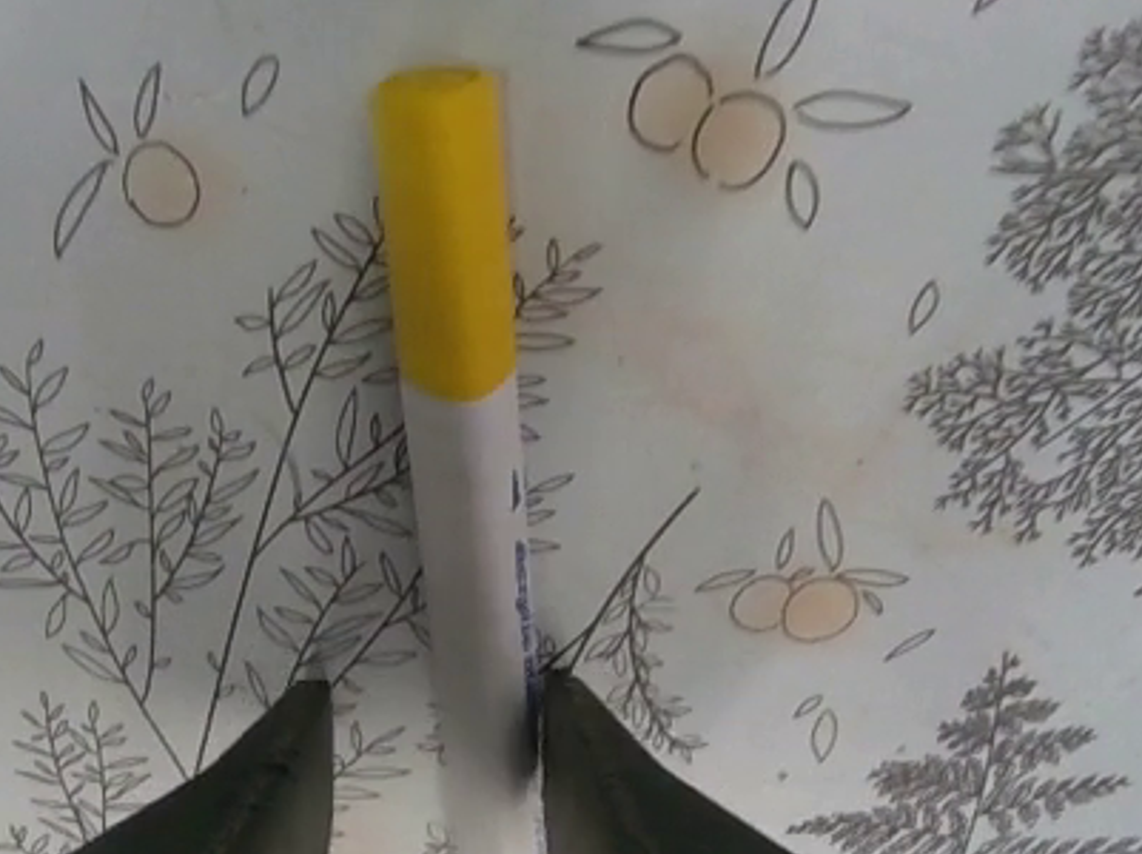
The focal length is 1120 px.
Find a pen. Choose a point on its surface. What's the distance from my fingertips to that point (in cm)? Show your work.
Where the fingertips would meet: at (437, 694), depth: about 14.9 cm
Pen: at (437, 118), depth: about 10.2 cm
Ahead = object depth - fingertip depth = 10.2 - 14.9 = -4.7 cm
Right of the fingertips: about 0.0 cm
Down from the fingertips: about -5.9 cm
Total distance = sqrt(ahead^2 + right^2 + down^2) = sqrt((-4.7)^2 + 0.0^2 + (-5.9)^2) = 7.5 cm
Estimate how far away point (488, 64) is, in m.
0.107
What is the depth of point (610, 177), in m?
0.113
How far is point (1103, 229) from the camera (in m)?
0.116
